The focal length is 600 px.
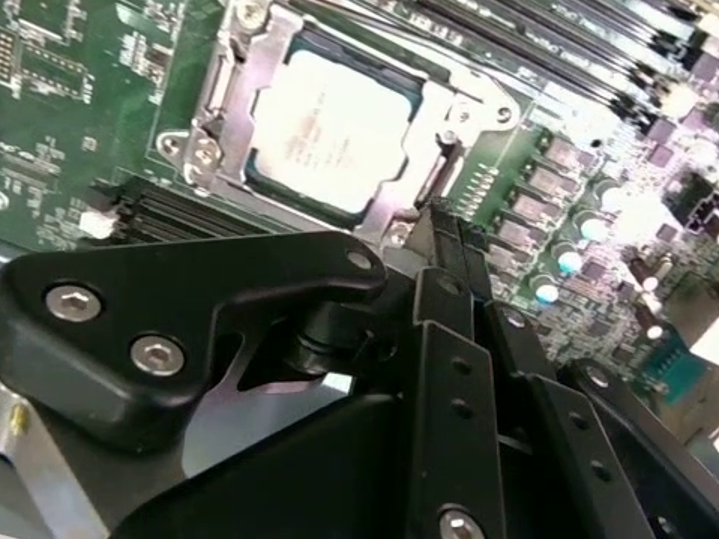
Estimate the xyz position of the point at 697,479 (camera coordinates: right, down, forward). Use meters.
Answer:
(0.056, 0.035, 0.093)

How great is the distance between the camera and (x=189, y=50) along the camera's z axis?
0.187 metres

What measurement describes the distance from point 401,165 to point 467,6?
0.051m

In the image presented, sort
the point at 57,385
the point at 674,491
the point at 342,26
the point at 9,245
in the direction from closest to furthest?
1. the point at 57,385
2. the point at 674,491
3. the point at 342,26
4. the point at 9,245

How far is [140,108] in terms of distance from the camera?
197mm

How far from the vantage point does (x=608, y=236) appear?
0.674ft

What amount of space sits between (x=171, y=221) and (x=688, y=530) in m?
0.181

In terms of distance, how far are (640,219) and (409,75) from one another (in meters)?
0.095

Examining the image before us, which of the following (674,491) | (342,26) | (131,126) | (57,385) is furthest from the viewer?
(131,126)

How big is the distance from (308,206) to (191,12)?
2.66 inches

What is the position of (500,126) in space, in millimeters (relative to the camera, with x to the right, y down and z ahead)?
(45, -45, 188)

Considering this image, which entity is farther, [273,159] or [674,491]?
[273,159]

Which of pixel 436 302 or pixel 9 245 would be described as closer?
pixel 436 302

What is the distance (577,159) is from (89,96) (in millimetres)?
158

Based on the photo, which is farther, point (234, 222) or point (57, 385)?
point (234, 222)

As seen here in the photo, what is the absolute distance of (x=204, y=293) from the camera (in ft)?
0.282

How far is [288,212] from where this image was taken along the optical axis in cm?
20.7

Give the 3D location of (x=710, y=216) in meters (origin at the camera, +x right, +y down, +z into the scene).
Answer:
(0.117, -0.018, 0.190)

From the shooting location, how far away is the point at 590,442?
0.280 feet

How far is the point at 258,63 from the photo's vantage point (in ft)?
0.591

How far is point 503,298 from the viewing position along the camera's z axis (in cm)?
22.2

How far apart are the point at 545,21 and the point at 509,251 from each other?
0.242 ft

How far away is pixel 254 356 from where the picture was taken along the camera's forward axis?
0.107 metres
